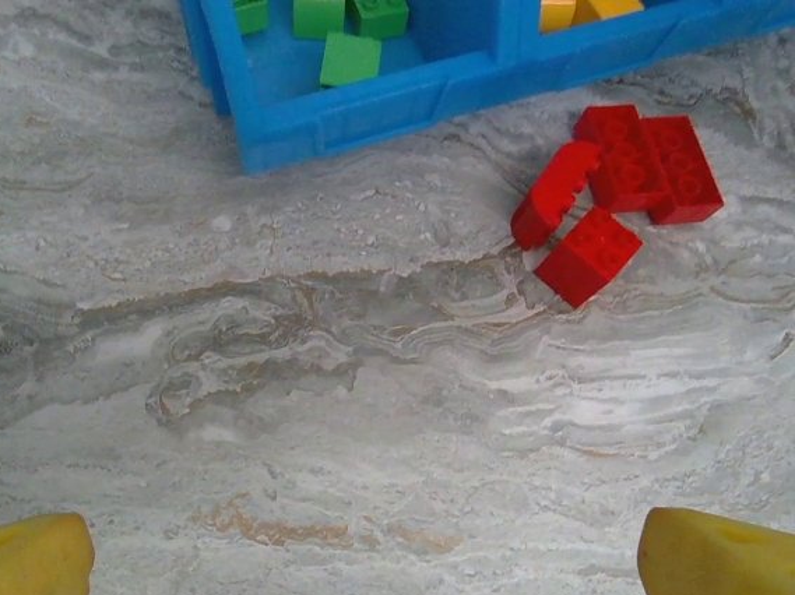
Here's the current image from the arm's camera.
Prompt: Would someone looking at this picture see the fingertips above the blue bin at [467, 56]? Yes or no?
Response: no

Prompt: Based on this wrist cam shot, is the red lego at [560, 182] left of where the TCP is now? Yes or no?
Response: no

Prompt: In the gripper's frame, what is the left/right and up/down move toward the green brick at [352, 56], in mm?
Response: left: 6mm, up: 81mm

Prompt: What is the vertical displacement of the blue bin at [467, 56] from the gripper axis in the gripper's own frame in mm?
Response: up: 81mm

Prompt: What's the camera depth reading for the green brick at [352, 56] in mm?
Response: 306mm

